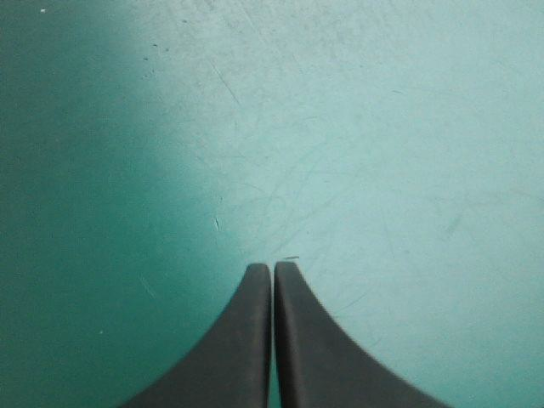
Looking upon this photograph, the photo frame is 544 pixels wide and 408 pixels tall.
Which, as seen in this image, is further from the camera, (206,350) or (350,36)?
(350,36)

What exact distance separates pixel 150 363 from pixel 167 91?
0.585ft

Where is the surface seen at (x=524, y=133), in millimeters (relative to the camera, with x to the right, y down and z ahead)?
(165, -32, 274)

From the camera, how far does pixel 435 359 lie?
0.23 m

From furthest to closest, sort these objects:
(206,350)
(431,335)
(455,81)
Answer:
(455,81), (431,335), (206,350)

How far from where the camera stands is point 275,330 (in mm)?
104

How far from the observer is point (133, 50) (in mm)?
315

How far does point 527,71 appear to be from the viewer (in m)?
0.29

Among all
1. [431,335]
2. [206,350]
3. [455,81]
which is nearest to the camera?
[206,350]

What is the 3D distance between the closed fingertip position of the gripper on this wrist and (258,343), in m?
0.04

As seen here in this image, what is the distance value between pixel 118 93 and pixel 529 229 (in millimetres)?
282

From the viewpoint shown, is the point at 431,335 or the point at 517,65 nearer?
the point at 431,335

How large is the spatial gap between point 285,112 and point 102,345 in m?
0.18

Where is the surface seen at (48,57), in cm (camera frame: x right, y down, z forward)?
(-16.4, -9.4, 31.6)

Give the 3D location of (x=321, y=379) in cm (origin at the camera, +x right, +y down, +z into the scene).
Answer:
(0.8, 3.0, 6.5)

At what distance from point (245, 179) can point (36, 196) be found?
5.38 inches

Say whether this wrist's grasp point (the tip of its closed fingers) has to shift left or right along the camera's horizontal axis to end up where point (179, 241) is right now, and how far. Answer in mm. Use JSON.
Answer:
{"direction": "left", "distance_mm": 57}

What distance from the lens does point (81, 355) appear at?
0.24m

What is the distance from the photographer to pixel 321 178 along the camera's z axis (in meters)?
0.27

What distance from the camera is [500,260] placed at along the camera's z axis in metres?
0.25

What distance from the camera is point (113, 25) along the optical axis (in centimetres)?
32.4

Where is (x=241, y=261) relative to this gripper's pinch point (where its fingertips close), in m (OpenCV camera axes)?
(-0.018, 0.016, 0.134)

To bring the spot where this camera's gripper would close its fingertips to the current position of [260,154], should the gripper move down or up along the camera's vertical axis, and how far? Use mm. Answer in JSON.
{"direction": "up", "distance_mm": 51}

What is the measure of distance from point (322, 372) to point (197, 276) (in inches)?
7.64

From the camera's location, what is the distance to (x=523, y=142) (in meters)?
0.27

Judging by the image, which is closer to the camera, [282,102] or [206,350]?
[206,350]

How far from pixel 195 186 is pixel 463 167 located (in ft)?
0.56
